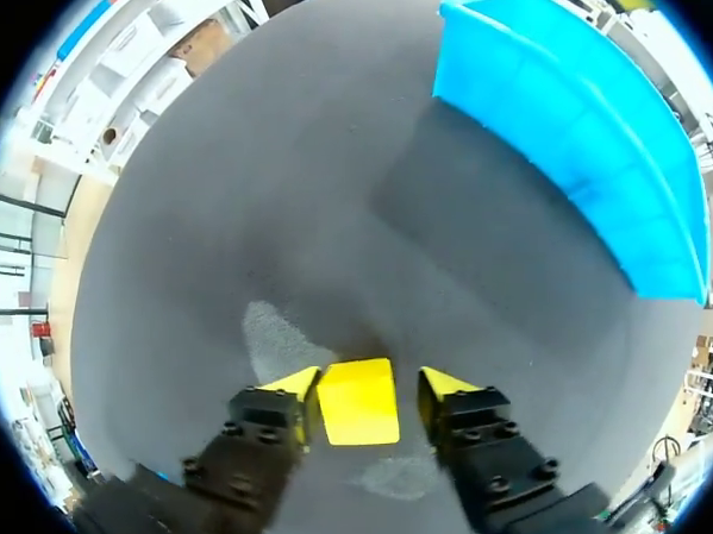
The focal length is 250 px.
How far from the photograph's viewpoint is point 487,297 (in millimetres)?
116

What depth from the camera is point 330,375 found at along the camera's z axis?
0.101 meters

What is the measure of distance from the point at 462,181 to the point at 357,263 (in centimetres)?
7.3

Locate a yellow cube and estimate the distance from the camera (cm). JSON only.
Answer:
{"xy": [358, 401], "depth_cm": 8.8}

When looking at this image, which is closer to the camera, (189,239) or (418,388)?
(418,388)

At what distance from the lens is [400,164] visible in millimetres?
127

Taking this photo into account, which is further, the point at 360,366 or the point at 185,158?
the point at 185,158

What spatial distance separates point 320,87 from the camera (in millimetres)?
139

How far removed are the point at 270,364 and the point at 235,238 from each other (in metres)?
0.073

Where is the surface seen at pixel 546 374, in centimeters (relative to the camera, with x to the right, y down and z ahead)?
(11.2, 6.3, 10.7)

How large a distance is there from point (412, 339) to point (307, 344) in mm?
53

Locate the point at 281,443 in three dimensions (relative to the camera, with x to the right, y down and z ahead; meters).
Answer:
(-0.024, 0.053, 0.060)

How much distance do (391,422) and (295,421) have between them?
0.126 feet

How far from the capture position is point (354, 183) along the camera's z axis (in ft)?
0.422

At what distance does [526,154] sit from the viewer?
11.2 cm

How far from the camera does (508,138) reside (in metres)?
0.113

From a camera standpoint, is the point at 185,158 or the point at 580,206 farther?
the point at 185,158

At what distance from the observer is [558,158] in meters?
0.093
